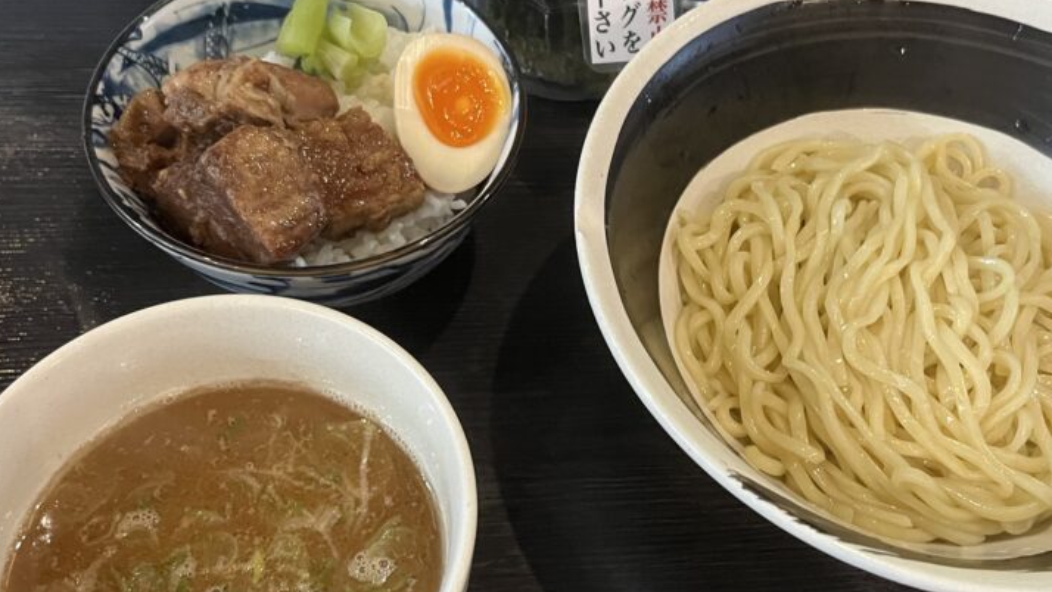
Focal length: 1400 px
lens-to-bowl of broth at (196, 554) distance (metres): 0.34
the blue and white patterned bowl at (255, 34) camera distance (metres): 0.46
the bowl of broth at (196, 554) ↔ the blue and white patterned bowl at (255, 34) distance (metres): 0.19
